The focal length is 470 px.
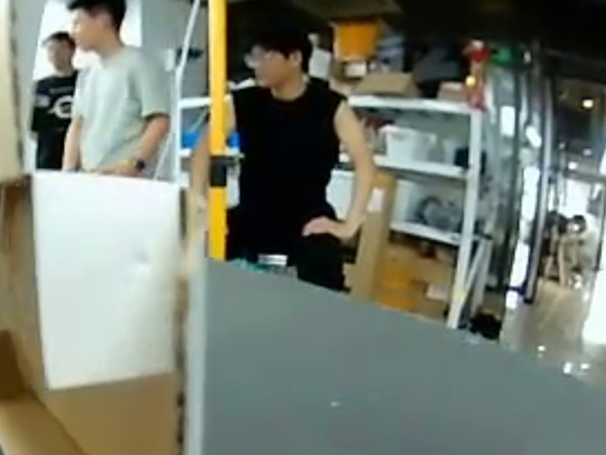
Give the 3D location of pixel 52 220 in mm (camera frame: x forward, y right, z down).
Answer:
(85, -50, -4)

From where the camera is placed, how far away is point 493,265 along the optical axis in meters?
2.614

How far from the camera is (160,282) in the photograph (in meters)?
0.099

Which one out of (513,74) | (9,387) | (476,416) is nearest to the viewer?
(9,387)

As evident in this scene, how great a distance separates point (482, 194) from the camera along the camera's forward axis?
102.17 inches

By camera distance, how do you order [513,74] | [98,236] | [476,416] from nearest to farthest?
[98,236]
[476,416]
[513,74]

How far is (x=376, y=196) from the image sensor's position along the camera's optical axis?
8.532 ft

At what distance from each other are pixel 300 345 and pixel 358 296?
221.3 cm

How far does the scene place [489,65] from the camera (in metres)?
2.391

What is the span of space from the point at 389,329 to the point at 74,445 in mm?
353

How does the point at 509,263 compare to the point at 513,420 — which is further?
the point at 509,263

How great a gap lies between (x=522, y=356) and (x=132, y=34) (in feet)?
12.543

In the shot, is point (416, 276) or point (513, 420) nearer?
point (513, 420)

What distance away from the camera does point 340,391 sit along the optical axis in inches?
12.52

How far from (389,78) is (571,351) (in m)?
2.320

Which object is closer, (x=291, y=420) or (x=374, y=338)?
(x=291, y=420)

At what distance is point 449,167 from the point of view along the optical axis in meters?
2.476

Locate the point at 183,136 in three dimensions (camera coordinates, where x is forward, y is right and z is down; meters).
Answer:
(3.671, -0.915, -0.769)

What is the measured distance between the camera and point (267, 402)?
28.8 cm

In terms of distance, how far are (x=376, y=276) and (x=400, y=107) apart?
3.236ft

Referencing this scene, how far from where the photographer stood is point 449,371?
386 millimetres

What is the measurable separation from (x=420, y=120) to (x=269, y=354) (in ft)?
8.572

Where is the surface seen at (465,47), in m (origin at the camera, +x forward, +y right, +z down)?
(2.346, 0.921, -1.041)
